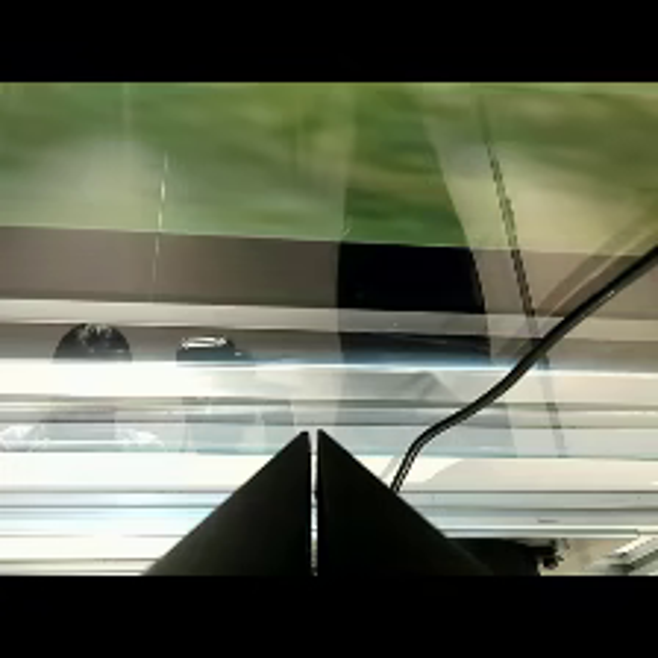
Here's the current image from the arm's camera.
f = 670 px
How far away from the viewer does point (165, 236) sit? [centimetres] 35.6 centimetres or so.
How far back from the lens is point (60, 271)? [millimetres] Roughly 362 millimetres.
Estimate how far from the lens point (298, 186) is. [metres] Maybe 0.338 metres.
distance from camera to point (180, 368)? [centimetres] 39.4 centimetres.
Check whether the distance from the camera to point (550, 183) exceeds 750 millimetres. nope
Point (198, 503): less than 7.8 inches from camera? nope
